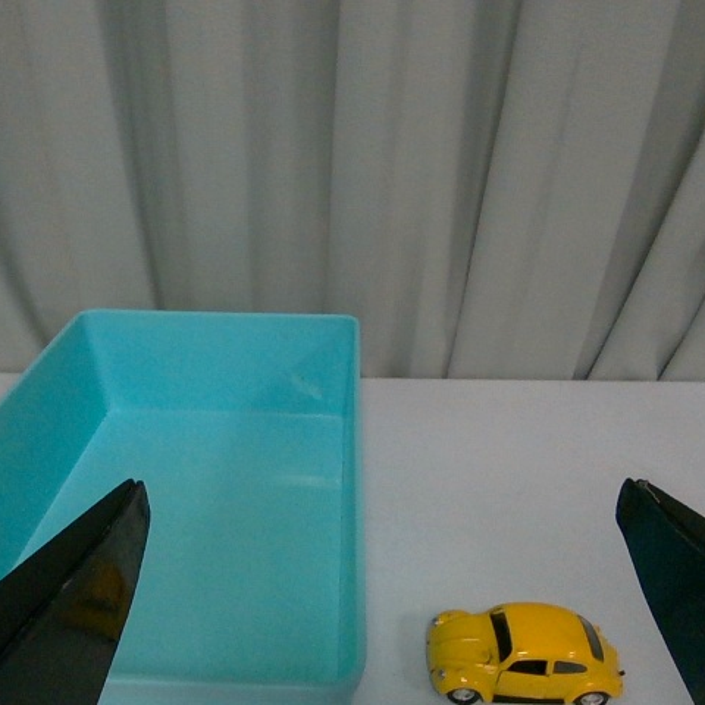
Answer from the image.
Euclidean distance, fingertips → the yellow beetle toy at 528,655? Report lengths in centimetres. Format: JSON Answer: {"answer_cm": 26.2}
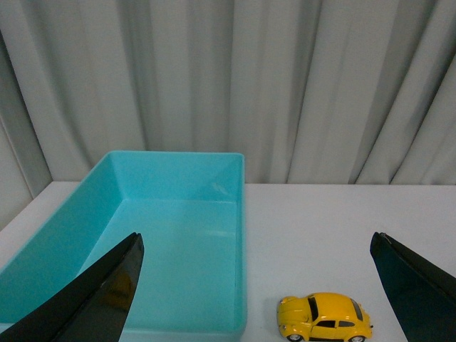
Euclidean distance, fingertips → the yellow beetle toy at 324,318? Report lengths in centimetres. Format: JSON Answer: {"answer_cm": 26.1}
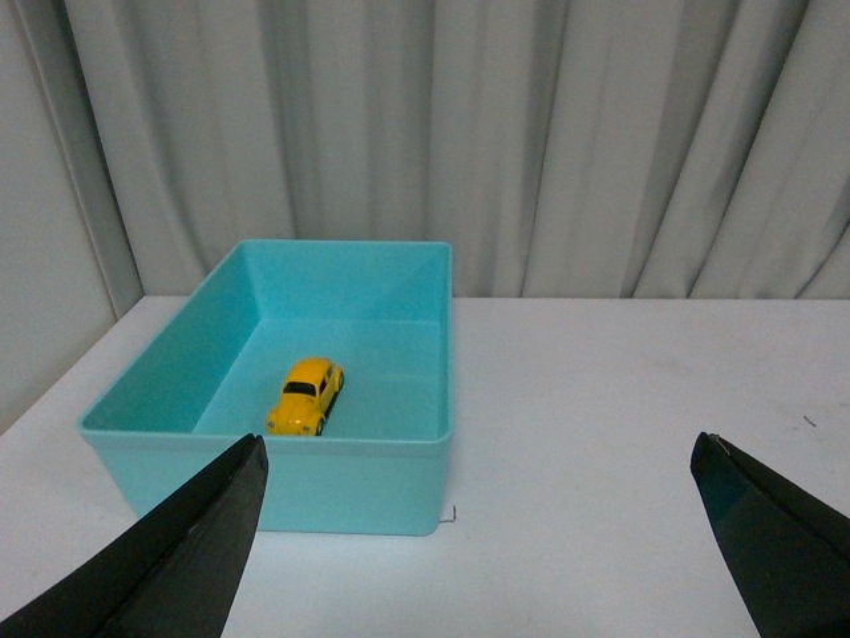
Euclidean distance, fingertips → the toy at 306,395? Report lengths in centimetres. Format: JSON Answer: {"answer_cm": 36.3}
